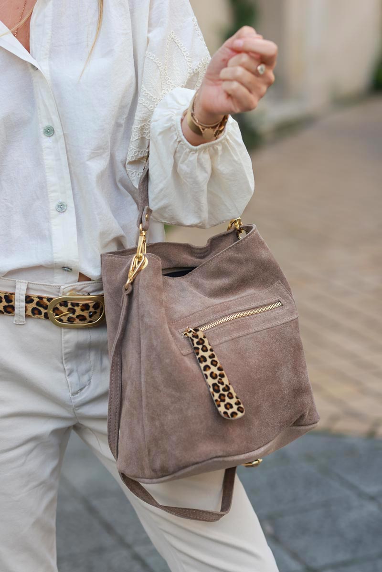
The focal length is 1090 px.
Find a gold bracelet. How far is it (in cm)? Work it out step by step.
Position in the image: (201, 126)
Edge pixels: (184, 109), (219, 134)
Span in pixels = sqrt((219 - 184)**2 + (134 - 109)**2) = 43 px
Real span ~ 5.7 cm
Distance from the camera = focal length * real span / span in pixels = 1090 * 5.7 / 43 = 144.5 cm
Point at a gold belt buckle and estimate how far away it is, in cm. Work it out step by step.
Position in the image: (75, 299)
Edge pixels: (47, 312), (104, 308)
Span in pixels = sqrt((104 - 47)**2 + (312 - 308)**2) = 57 px
Real span ~ 8.0 cm
Distance from the camera = focal length * real span / span in pixels = 1090 * 8.0 / 57 = 153.0 cm
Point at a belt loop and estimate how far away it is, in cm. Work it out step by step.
Position in the image: (20, 302)
Edge pixels: (18, 323), (21, 280)
Span in pixels = sqrt((21 - 18)**2 + (323 - 280)**2) = 43 px
Real span ~ 6.1 cm
Distance from the camera = focal length * real span / span in pixels = 1090 * 6.1 / 43 = 154.6 cm
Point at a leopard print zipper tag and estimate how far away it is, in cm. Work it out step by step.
Position in the image: (215, 376)
Edge pixels: (191, 327), (235, 418)
Span in pixels = sqrt((235 - 191)**2 + (418 - 327)**2) = 101 px
Real span ~ 13.1 cm
Distance from the camera = focal length * real span / span in pixels = 1090 * 13.1 / 101 = 141.4 cm
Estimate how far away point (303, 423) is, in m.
1.53
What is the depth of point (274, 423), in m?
1.47
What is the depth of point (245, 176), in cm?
153.4
